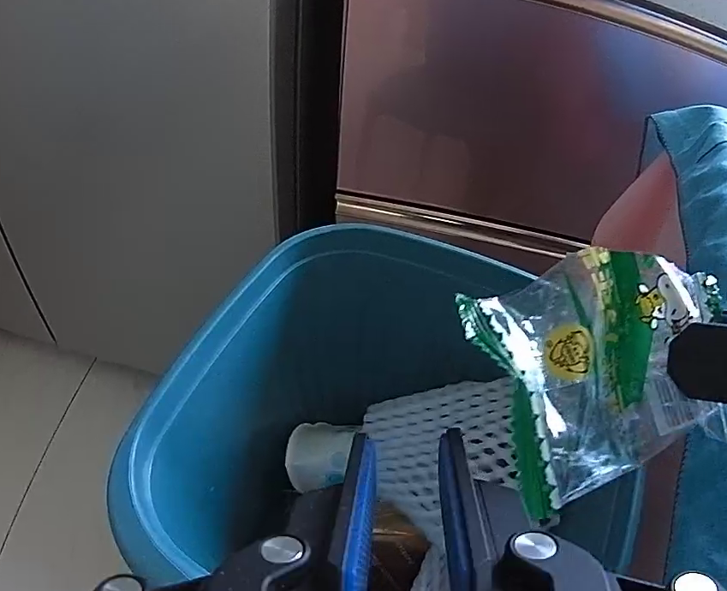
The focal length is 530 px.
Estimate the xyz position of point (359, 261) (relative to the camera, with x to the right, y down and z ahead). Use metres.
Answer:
(-0.002, -0.017, 0.267)

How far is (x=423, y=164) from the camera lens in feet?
2.059

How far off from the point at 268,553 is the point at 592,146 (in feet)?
1.940

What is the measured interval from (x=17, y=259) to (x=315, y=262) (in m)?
0.759

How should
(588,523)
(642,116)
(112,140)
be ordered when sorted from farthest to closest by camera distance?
(112,140)
(642,116)
(588,523)

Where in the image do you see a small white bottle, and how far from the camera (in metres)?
(317,454), 0.298 metres

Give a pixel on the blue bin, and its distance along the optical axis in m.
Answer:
[193,444], 0.214 m

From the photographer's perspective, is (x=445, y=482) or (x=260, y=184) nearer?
(x=445, y=482)

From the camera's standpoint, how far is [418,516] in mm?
262

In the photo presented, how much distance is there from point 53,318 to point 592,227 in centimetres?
90.9

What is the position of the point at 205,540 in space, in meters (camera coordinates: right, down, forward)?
(-0.077, 0.116, 0.225)

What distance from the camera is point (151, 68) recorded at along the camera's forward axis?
493 mm

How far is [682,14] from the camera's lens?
0.416m

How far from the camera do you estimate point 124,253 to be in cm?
70.1

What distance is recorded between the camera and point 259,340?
251 millimetres

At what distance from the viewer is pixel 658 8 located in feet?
1.384

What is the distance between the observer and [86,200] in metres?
0.643

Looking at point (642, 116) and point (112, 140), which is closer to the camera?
point (642, 116)

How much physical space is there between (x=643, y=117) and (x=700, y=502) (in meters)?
0.499
